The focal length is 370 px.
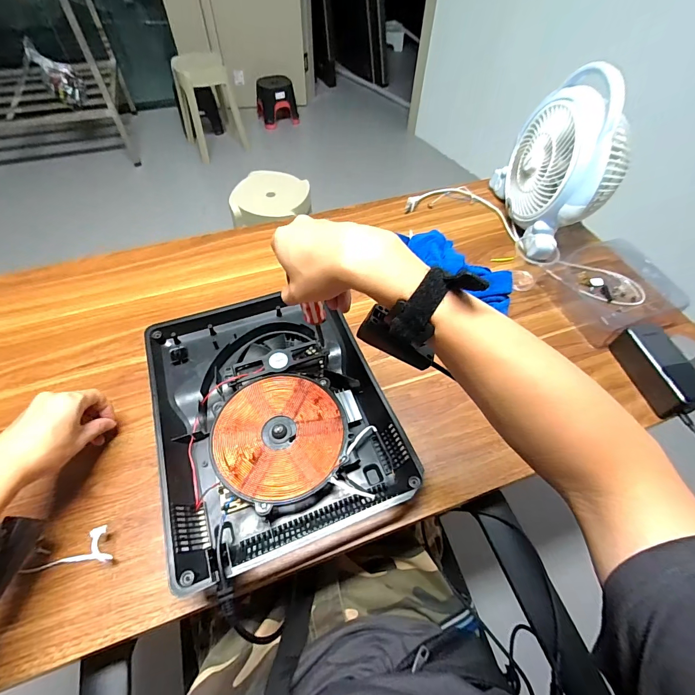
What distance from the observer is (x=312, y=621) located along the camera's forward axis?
49.0 cm

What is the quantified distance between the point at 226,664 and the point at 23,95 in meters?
2.747

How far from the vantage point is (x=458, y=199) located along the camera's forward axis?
80.9cm

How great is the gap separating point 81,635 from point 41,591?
2.70 inches

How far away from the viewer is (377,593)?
0.513 metres

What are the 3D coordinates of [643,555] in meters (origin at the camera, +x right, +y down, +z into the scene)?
(0.175, 0.123, 0.219)

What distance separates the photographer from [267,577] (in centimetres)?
40.4

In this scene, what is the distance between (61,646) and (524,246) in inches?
33.77

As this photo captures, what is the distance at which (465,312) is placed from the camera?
0.267m

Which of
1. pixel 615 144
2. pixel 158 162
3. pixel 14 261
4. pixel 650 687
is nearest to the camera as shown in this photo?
pixel 650 687

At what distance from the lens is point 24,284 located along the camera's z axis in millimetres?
632

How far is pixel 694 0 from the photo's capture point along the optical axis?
1190 millimetres

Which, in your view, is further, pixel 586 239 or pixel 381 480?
pixel 586 239

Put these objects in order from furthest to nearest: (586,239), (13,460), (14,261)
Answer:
(14,261) > (586,239) > (13,460)

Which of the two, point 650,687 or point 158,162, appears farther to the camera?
point 158,162

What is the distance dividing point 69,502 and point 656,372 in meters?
0.792

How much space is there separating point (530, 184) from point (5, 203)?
7.060 ft

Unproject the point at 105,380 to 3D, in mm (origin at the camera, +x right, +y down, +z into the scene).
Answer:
(-343, 48, 525)

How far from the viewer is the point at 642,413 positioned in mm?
536

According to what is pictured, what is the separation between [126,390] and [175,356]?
0.081 metres

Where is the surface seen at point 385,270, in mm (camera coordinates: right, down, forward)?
(28, -57, 275)

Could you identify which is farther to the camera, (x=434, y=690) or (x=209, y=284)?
(x=209, y=284)

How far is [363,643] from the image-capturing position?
0.455 meters
